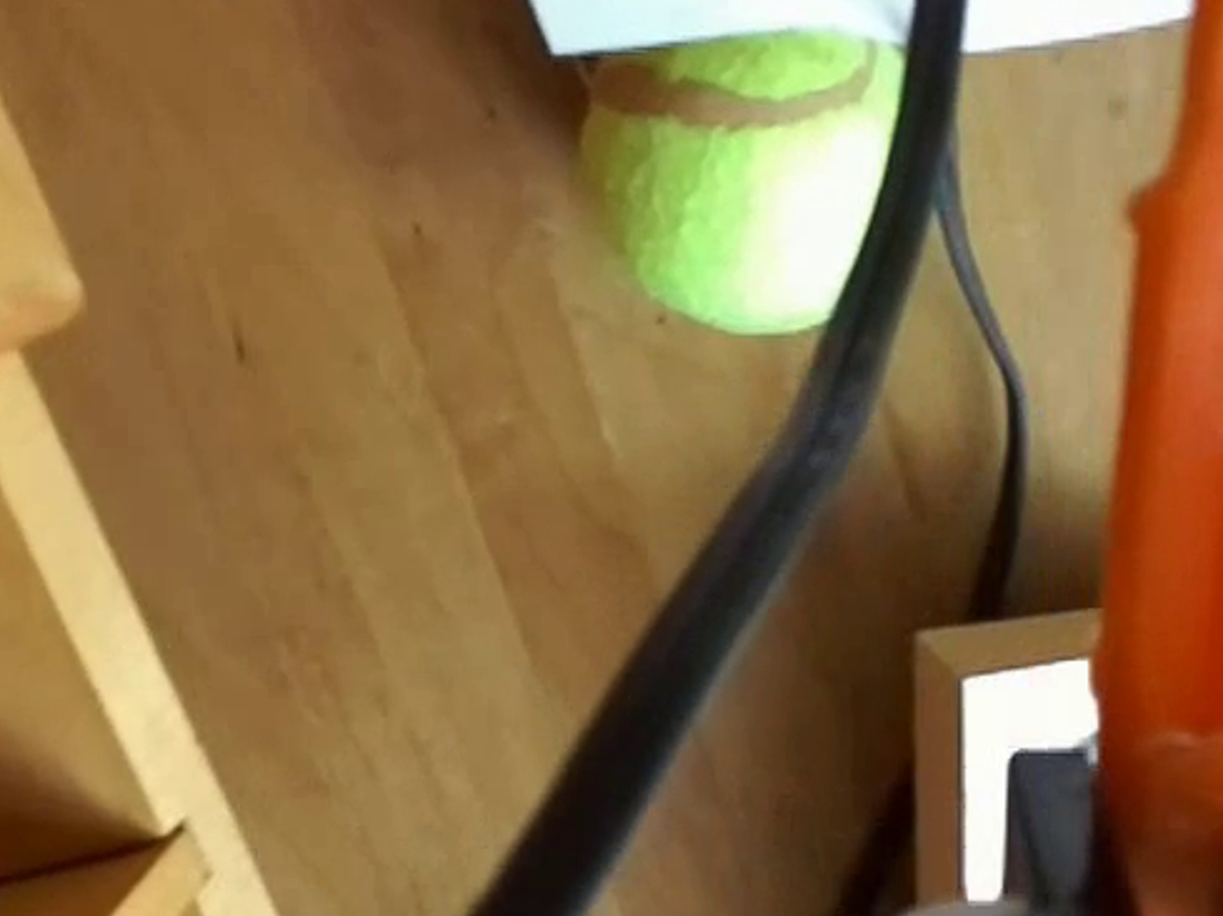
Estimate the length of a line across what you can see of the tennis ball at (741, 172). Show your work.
Real span ≈ 5.1 cm
Edge pixels: (741, 38), (741, 334)
Apparent span = 334 − 38 = 296 px
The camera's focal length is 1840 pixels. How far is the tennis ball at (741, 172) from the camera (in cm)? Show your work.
Distance from the camera = focal length × real span ÷ apparent span = 1840 × 5.1 ÷ 296 = 31.7 cm
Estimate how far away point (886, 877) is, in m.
0.43
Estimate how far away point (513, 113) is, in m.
0.37
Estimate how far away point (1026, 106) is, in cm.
36.1
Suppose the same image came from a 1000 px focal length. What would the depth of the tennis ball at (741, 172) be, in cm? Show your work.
Distance from the camera = focal length × real span ÷ apparent span = 1000 × 5.1 ÷ 296 = 17.2 cm
